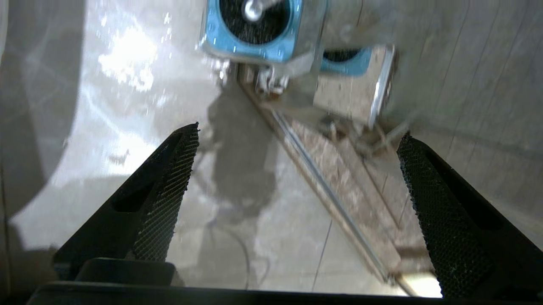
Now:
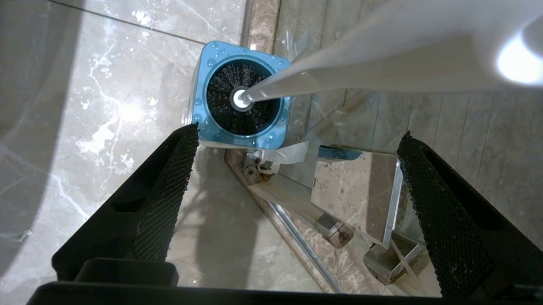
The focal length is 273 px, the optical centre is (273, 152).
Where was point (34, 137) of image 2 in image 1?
[61, 51]
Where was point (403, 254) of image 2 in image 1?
[384, 133]
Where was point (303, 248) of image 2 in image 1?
[309, 166]
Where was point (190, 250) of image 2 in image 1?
[207, 163]
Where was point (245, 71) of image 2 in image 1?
out of view
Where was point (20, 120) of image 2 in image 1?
[46, 34]
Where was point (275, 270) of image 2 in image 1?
[283, 185]
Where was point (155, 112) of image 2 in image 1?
[171, 29]
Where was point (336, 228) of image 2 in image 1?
[334, 127]
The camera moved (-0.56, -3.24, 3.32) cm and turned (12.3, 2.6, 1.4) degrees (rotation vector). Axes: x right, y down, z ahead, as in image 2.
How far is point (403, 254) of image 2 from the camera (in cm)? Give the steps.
In image 1: (384, 133)
Lens distortion: small
Without the rotation = (384, 133) rotated by (-12.3, -2.6, -1.4) degrees = (371, 189)
Parallax in y = 189 - 254 = -65 px
Pixels from centre = 189 - 152 = 37 px
Depth = (focal length · move down - pixels from centre · move ahead) / parallax = (273 · (-3.24) - 37 · 3.32) / (-65) = (-884.52 - 122.84) / (-65) = -1007.36 / (-65) = 15.5 cm
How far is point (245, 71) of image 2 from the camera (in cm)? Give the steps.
In image 1: out of view, so can't triangulate
Estimated depth ≈ 27.8 cm
